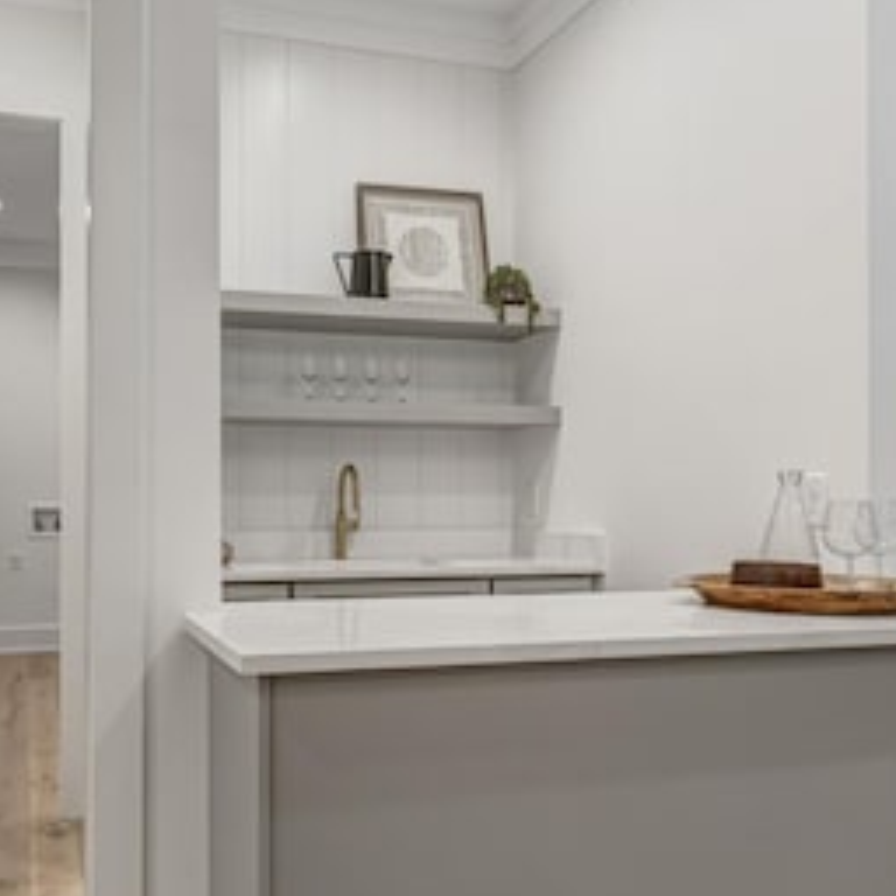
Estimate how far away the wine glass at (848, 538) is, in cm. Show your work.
Edge pixels: (852, 499), (852, 579)
Real size: about 15.5 cm
Apparent size = 579 - 499 = 80 px
Focal length: about 1060 px
Depth = focal length * real size / apparent size = 1060 * 15.5 / 80 = 205.4 cm
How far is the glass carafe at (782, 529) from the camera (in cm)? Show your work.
Edge pixels: (783, 468), (783, 588)
Real size: about 24.6 cm
Apparent size = 588 - 468 = 120 px
Depth = focal length * real size / apparent size = 1060 * 24.6 / 120 = 217.3 cm
